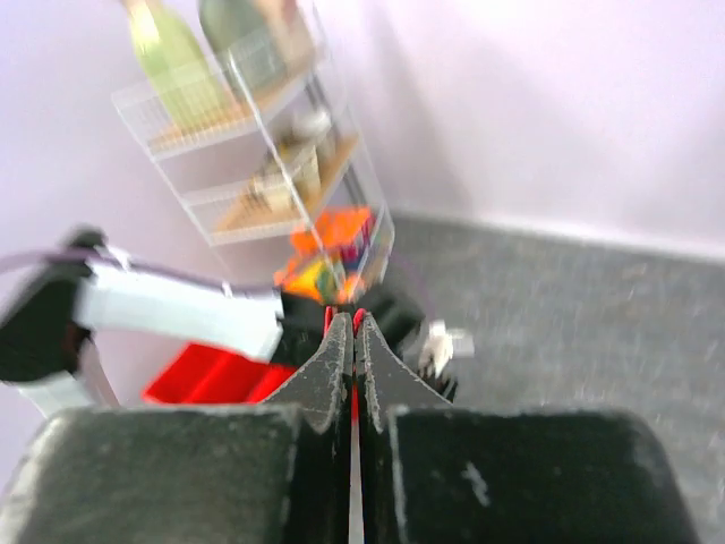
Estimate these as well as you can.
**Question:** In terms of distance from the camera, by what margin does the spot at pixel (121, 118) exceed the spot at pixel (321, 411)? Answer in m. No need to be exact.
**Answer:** 0.67 m.

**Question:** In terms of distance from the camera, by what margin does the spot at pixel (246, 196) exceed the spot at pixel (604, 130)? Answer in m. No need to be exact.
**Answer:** 0.12 m.

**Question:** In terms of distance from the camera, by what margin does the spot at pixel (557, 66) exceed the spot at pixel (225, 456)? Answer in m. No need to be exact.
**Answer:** 0.61 m.

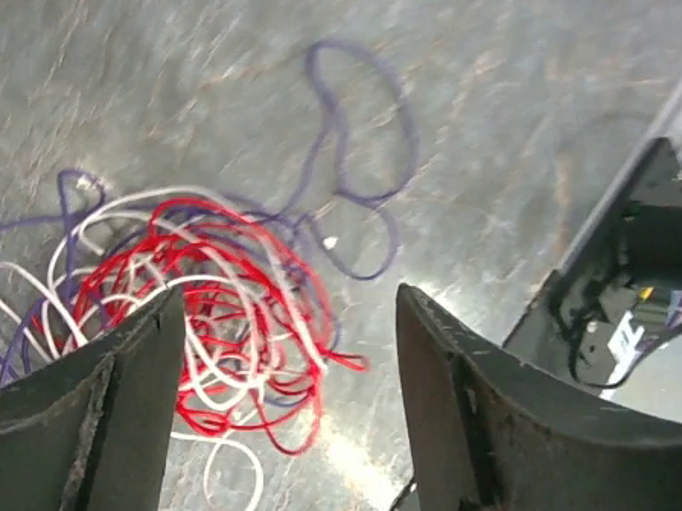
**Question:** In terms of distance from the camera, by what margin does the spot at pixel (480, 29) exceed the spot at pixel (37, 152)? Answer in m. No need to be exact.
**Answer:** 0.15 m.

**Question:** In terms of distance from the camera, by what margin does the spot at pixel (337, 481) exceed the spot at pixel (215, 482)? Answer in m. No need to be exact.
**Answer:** 0.05 m.

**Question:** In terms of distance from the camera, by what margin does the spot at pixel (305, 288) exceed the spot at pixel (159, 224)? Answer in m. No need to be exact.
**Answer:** 0.05 m.

